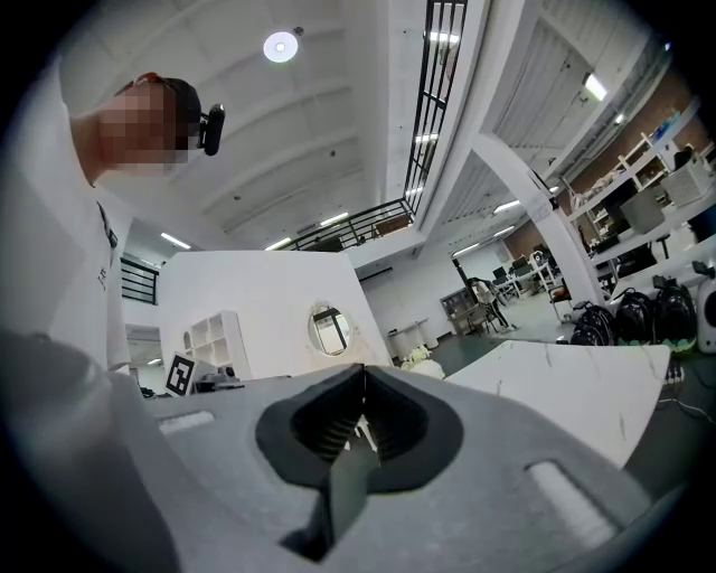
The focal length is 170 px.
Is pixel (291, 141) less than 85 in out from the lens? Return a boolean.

false

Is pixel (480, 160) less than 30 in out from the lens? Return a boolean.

false

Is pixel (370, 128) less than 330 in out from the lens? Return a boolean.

true

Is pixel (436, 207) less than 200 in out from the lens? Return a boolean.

true

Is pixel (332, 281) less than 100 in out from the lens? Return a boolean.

true

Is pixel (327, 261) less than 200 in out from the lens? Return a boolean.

true

